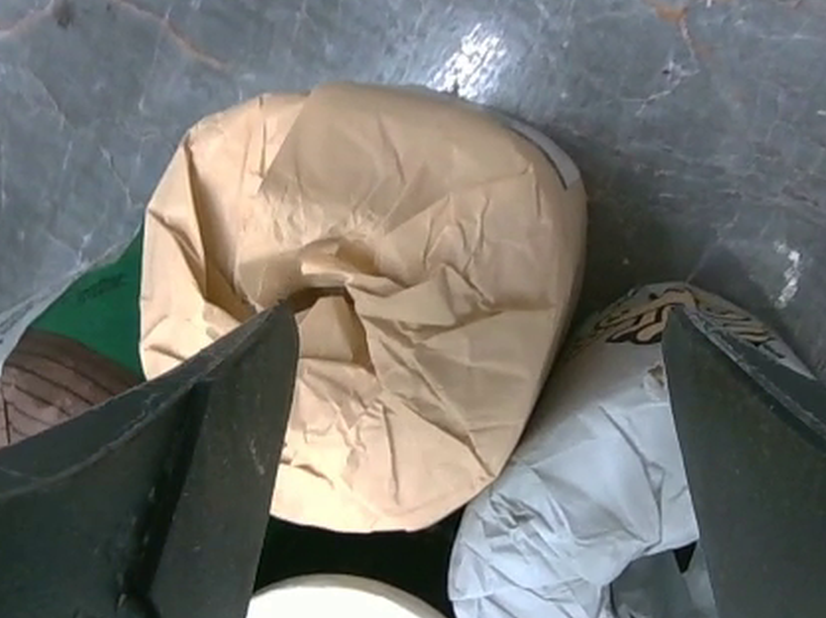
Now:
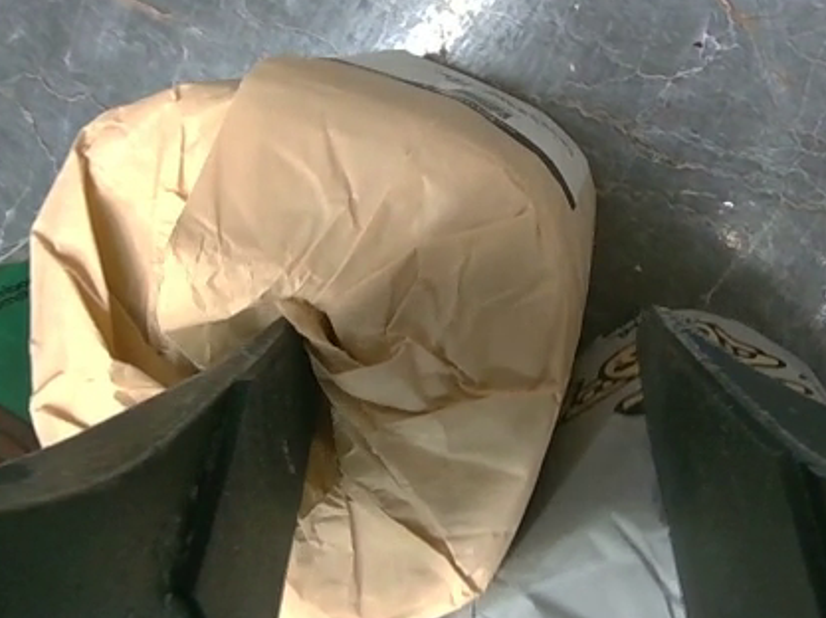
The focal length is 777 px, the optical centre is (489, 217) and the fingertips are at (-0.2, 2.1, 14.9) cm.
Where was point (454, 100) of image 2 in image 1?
[470, 109]
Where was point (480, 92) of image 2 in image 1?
[488, 111]
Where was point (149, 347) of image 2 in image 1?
[234, 295]
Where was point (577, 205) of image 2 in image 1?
[569, 188]
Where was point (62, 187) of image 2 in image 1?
[172, 174]
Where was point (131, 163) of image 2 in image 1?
[225, 154]
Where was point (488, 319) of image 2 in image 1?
[501, 252]
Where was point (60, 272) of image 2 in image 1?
[169, 238]
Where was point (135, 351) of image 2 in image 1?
[223, 297]
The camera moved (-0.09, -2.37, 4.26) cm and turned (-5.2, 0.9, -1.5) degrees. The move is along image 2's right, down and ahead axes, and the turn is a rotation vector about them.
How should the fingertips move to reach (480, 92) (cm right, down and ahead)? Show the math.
Same point in image 1: (488, 111)
Lens distortion: small
With the camera's turn undone = (488, 111) rotated by (5.2, -0.9, 1.5) degrees = (479, 38)
Disparity in y = 38 - 92 = -54 px
Pixels from centre = 38 - 217 = -179 px
Depth = (focal length * move down - pixels from centre * move ahead) / disparity = (777 * (-2.37) - (-179) * 4.26) / (-54) = (-1841.49 - (-762.54)) / (-54) = -1078.95 / (-54) = 20.0 cm
Right of the camera = (x - centre x) * depth / focal length = (480 - 489) * 20.0 / 777 = -0.2 cm
Down from the camera = (y - centre y) * depth / focal length = (92 - 217) * 20.0 / 777 = -3.2 cm
Offset = (right, down, depth) - fingertips = (-0.2, -3.2, 20.0) - (-0.2, 2.1, 14.9) = (0.0, -5.3, 5.1) cm
Between the fingers? no
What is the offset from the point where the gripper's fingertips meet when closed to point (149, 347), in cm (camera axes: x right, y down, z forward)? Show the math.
Same point in image 1: (234, 295)
Lens distortion: small
With the camera's turn undone = (234, 295) rotated by (5.2, -0.9, 1.5) degrees = (221, 218)
Disparity in y = 218 - 347 = -129 px
Pixels from centre = 218 - 217 = 1 px
Depth = (focal length * move down - pixels from centre * move ahead) / disparity = (777 * (-2.37) - 1 * 4.26) / (-129) = (-1841.49 - 4.26) / (-129) = -1845.75 / (-129) = 14.3 cm
Right of the camera = (x - centre x) * depth / focal length = (149 - 489) * 14.3 / 777 = -6.3 cm
Down from the camera = (y - centre y) * depth / focal length = (347 - 217) * 14.3 / 777 = 2.4 cm
Offset = (right, down, depth) - fingertips = (-6.3, 2.4, 14.3) - (-0.2, 2.1, 14.9) = (-6.1, 0.3, -0.6) cm
Between the fingers? no
